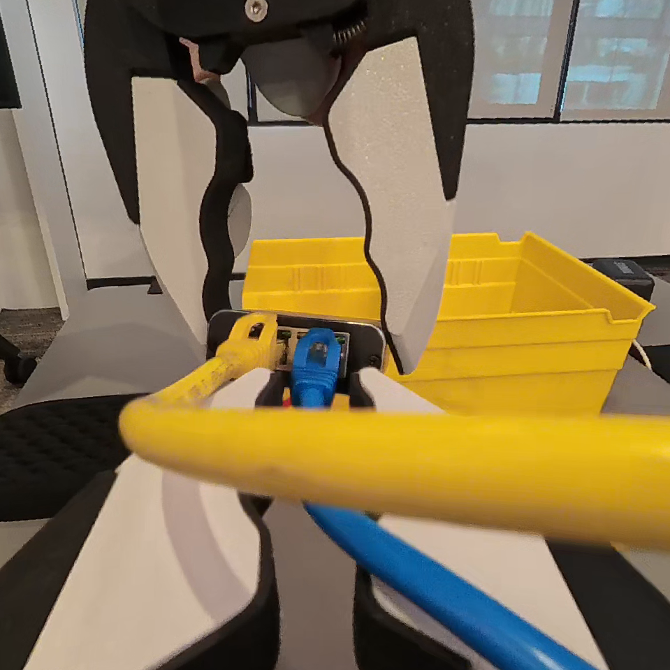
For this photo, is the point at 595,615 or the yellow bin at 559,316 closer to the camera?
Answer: the point at 595,615
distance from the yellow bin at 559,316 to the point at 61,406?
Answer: about 37.5 centimetres
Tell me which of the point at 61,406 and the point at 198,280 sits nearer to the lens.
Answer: the point at 198,280
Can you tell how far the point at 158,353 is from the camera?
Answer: about 56.4 centimetres
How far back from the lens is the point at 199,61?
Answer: about 16.2 centimetres
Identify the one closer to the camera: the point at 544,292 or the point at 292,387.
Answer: the point at 292,387
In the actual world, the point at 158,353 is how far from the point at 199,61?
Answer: about 43.7 centimetres
